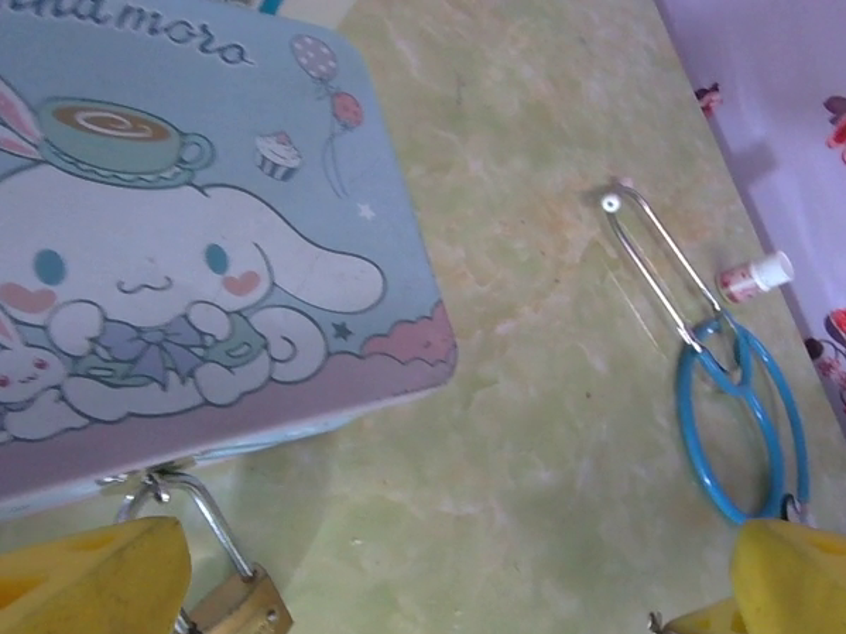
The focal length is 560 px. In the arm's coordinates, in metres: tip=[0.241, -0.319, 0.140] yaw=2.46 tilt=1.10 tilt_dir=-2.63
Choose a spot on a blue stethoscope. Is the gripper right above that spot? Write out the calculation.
Blue stethoscope: pixel (736, 381)
Where the gripper would land: (236, 558)
Gap right in the picture ≈ 0.339 m
Gap up in the picture ≈ 0.146 m
Picture right, in the arm's axes = (cos(yaw), sin(yaw)) = (cos(2.46), sin(2.46)) = (-0.777, 0.630)
Picture up, in the arm's axes = (-sin(yaw), cos(yaw)) = (-0.630, -0.777)
Move = gap right × picture right + gap up × picture up = 0.339 × (-0.777, 0.630) + 0.146 × (-0.630, -0.777) = (-0.355, 0.100) m
Goal = tip + move = (0.241, -0.319) + (-0.355, 0.100) = (-0.114, -0.219) m
Length of the move = √((-0.355)² + 0.100²) = 0.369 m
Lined up (within 0.02 m)? 0.369 ≥ 0.02, so no
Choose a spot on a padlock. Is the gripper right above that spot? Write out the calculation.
Padlock: pixel (233, 629)
Where the gripper would land: (236, 558)
Gap right in the picture ≈ -0.003 m
Gap up in the picture ≈ -0.020 m
Picture right, in the arm's axes = (cos(yaw), sin(yaw)) = (cos(2.46), sin(2.46)) = (-0.777, 0.630)
Picture up, in the arm's axes = (-sin(yaw), cos(yaw)) = (-0.630, -0.777)
Move = gap right × picture right + gap up × picture up = -0.003 × (-0.777, 0.630) + (-0.020) × (-0.630, -0.777) = (0.015, 0.014) m
Goal = tip + move = (0.241, -0.319) + (0.015, 0.014) = (0.256, -0.305) m
Length of the move = √(0.015² + 0.014²) = 0.021 m
Lined up (within 0.02 m)? 0.021 ≥ 0.02, so no
